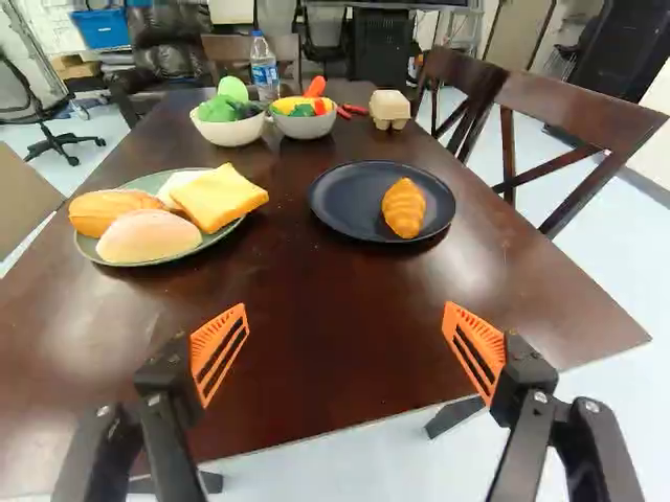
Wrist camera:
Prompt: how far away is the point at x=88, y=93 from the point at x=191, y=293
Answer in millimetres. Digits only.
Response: 4451

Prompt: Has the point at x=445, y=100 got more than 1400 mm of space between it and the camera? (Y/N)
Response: Y.

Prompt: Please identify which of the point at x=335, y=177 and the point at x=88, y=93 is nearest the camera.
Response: point at x=335, y=177

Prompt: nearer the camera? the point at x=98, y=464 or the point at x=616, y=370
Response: point at x=98, y=464

